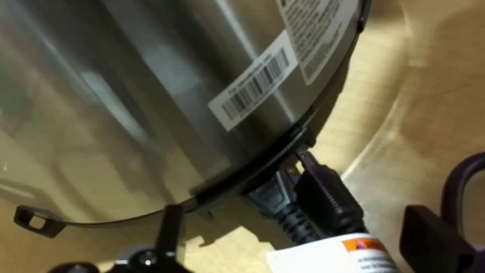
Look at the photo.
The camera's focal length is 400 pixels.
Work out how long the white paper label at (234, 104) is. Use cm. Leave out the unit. 4.0
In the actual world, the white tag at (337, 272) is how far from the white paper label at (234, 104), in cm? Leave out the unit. 7.3
